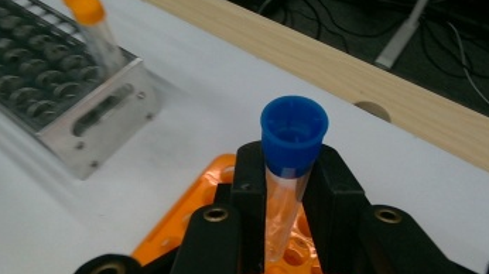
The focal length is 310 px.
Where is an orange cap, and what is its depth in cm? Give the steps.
Location: (85, 6)
Edge pixels: (75, 16), (101, 3)
Apparent size = √((101 − 75)² + (16 − 3)²) = 29 px
True size ≈ 2.0 cm
Distance from the camera = focal length × true size / apparent size = 310 × 2.0 / 29 = 21.4 cm
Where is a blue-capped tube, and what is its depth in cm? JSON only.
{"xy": [293, 116], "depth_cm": 8.3}
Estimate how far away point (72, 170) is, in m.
0.266
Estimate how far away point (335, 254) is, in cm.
7.8
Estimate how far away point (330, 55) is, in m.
0.411
